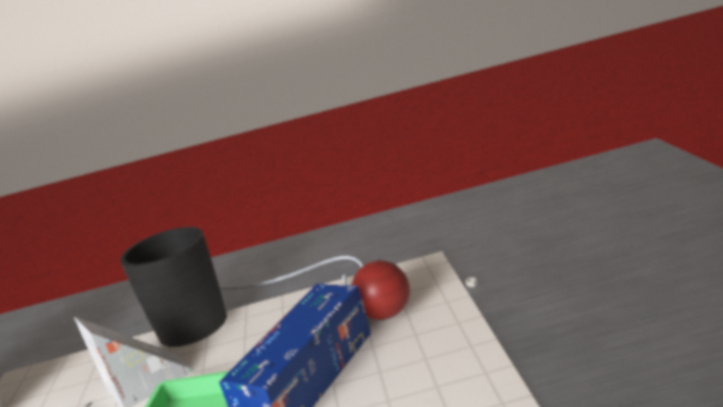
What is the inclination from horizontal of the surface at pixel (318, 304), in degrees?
about 0 deg

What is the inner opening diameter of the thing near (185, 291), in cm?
about 7.7 cm

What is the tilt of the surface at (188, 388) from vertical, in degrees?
about 2 deg

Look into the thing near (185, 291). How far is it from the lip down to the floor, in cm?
about 9.3 cm

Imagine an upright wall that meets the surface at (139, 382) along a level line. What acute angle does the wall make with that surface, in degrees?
about 0 deg

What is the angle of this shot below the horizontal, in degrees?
about 21 deg

